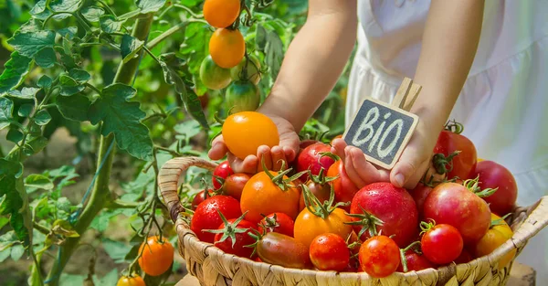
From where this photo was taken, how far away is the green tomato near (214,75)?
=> 132.0 cm
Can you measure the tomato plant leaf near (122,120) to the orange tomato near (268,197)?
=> 18.9 cm
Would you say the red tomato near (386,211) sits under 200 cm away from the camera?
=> Yes
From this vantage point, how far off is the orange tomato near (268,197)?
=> 107.3 cm
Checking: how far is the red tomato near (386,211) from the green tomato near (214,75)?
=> 38.7 cm
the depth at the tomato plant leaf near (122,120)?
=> 110.5 cm
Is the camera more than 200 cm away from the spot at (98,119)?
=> No
